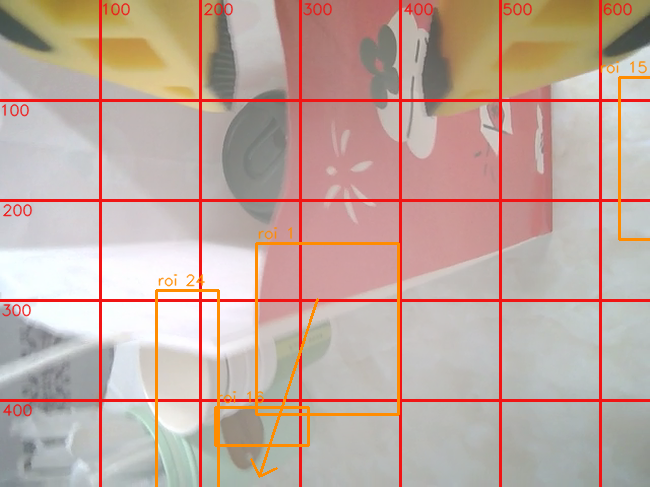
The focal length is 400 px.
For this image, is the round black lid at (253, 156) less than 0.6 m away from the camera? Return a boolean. True
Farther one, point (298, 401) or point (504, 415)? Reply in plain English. That's point (298, 401).
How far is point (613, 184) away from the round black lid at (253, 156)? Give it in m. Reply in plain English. It comes to 0.231 m.
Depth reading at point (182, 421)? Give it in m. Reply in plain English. Approximately 0.266 m.
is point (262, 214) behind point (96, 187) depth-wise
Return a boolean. True
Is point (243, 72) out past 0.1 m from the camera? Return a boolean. True
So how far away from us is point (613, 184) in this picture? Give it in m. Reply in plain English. Somewhere near 0.248 m.
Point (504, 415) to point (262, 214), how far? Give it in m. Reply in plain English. About 0.229 m, straight-line.
